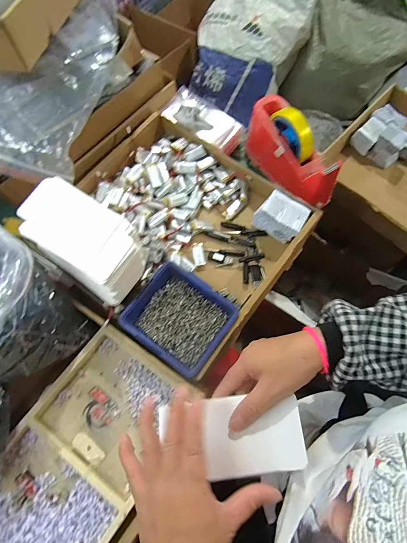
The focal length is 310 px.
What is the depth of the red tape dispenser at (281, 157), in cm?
55.4
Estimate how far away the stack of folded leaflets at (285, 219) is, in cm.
55.0
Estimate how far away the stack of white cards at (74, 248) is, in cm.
46.4
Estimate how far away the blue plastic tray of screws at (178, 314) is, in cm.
48.5
